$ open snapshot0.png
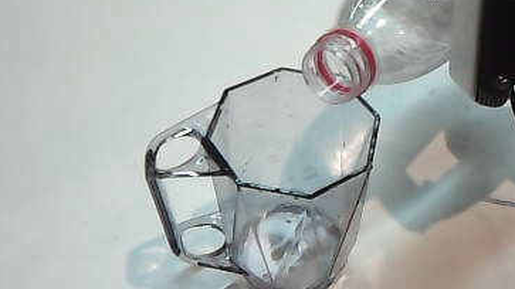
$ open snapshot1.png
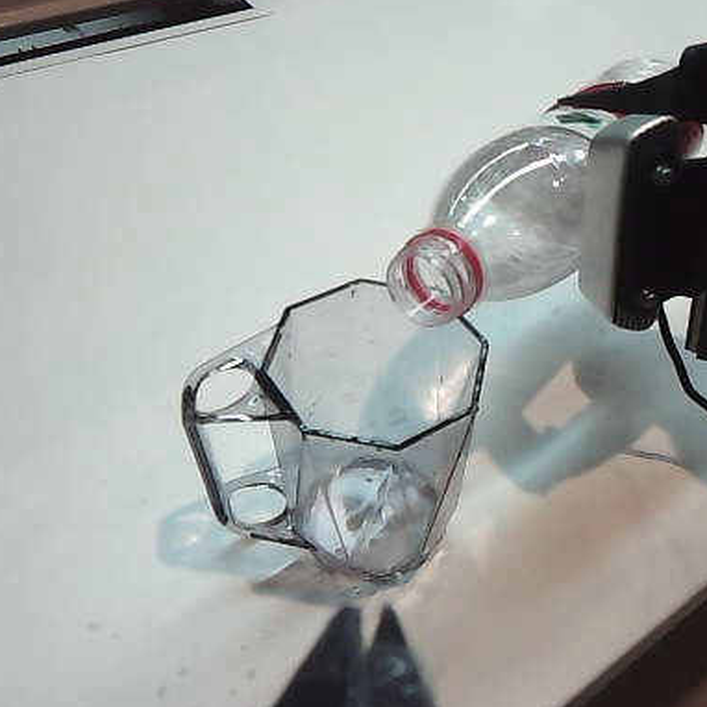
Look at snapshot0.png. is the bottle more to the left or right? Right
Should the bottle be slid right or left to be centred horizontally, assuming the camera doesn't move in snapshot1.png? Left
